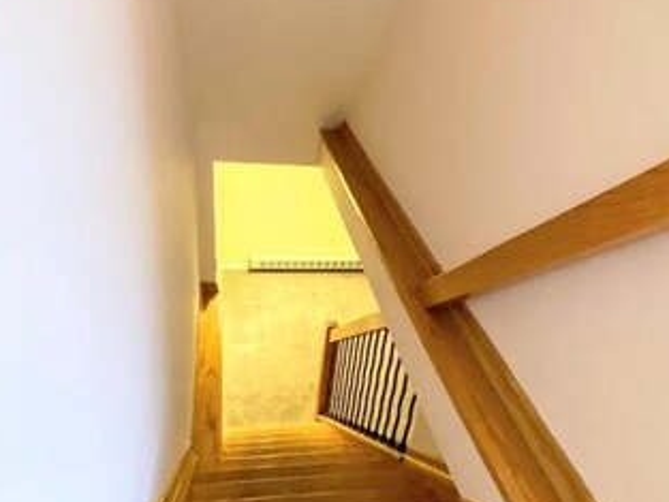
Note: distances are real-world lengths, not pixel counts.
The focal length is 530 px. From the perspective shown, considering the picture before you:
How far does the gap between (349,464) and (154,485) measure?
1.50 metres

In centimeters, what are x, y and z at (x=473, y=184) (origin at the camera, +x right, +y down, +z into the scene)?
(41, -18, 162)

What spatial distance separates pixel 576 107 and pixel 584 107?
0.09ft

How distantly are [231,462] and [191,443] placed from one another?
59 cm

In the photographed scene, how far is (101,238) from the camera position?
2.67ft

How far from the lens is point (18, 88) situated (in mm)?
516

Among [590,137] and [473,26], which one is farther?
[473,26]

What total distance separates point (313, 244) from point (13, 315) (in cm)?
476

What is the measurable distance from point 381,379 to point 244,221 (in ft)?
8.43

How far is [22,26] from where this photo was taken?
0.53m

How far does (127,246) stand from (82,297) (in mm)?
334

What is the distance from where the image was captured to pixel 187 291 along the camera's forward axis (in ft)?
8.07

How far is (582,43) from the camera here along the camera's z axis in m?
1.17

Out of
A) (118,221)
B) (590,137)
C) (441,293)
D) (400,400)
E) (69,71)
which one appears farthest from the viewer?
(400,400)

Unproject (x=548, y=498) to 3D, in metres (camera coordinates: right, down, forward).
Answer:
(0.47, 0.55, 1.12)

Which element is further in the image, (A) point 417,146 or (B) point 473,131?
(A) point 417,146

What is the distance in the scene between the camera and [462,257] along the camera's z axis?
169cm

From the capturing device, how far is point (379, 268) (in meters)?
2.14

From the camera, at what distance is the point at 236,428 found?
4227 millimetres

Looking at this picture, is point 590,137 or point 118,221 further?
point 590,137

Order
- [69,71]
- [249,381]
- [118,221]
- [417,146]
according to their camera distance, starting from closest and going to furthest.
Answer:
[69,71] < [118,221] < [417,146] < [249,381]

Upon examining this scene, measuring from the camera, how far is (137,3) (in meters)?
1.19

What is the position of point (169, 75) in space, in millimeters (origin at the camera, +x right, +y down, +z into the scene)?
(-547, -567, 1851)
